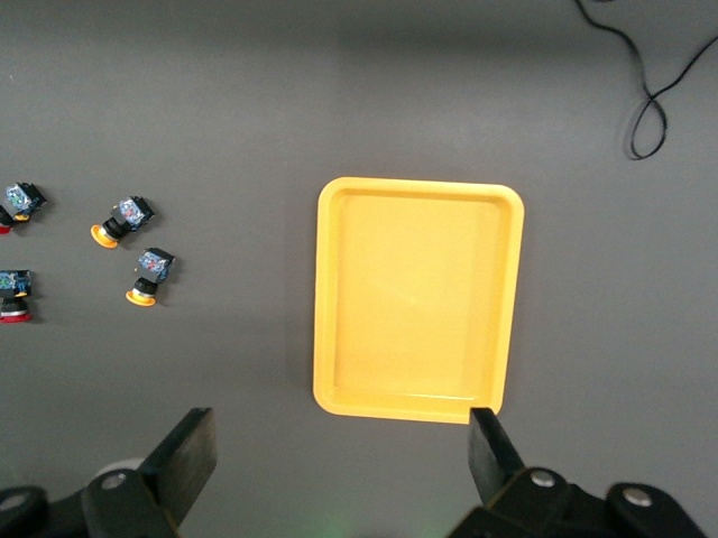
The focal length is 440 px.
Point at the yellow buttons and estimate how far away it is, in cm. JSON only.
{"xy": [119, 220], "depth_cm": 59.6}
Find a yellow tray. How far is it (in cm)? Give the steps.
Pixel: (417, 296)
Edges: (405, 419), (423, 182)
Apparent size = sqrt((423 - 405)^2 + (419 - 182)^2) = 238 px
Physical size ≈ 33.3 cm
Depth = focal length * physical size / apparent size = 440 * 33.3 / 238 = 61.6 cm
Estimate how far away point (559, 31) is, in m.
0.543
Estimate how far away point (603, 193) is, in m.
0.573
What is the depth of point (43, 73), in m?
0.596
